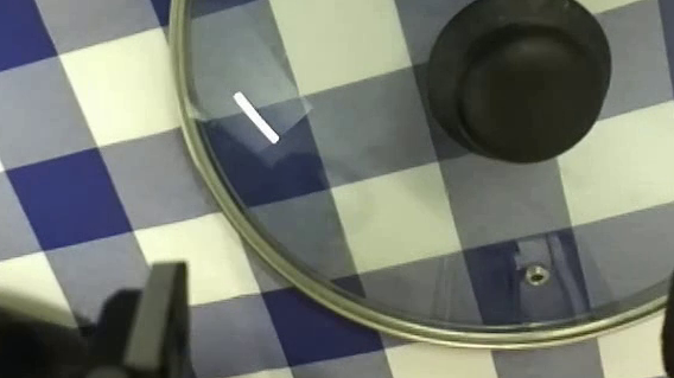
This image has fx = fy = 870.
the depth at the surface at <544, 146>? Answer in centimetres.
The surface at <544, 146> sits about 28.3 centimetres away.
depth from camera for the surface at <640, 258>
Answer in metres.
It's roughly 0.360 metres from the lens.
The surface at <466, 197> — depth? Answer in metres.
Looks like 0.354 metres.
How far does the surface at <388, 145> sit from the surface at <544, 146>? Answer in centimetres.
Looks like 7.8 centimetres.
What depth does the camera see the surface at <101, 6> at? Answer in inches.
I'd say 13.0 inches.
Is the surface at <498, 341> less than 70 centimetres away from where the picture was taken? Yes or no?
Yes.
